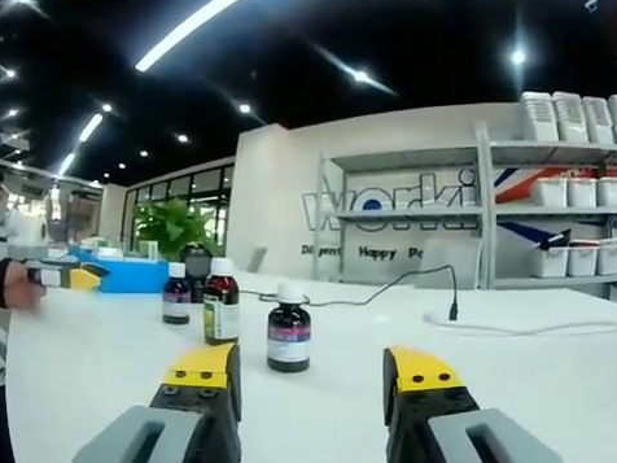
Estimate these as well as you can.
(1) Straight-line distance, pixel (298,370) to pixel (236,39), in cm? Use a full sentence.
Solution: Pixel (298,370) and pixel (236,39) sit about 286.9 centimetres from each other.
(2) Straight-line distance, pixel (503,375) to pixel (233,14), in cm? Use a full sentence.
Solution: Pixel (503,375) and pixel (233,14) sit about 278.3 centimetres from each other.
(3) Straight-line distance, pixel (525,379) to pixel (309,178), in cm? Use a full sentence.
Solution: Pixel (525,379) and pixel (309,178) sit about 326.4 centimetres from each other.
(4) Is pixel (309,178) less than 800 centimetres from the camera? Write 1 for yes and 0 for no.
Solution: 1
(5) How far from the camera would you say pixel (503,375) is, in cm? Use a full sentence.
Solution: Pixel (503,375) sits 21.2 centimetres from the camera.
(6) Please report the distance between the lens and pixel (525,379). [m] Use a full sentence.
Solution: Relative to the camera, pixel (525,379) sits at a depth of 0.187 metres.
